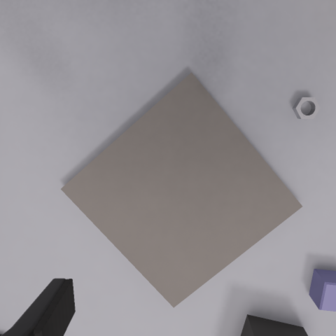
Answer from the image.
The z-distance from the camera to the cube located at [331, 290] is 20 centimeters.
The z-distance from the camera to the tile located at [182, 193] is 21 centimeters.
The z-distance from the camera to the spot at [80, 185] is 21 centimeters.
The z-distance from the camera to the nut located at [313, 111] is 20 centimeters.
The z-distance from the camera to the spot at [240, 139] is 20 centimeters.
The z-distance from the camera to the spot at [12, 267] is 23 centimeters.
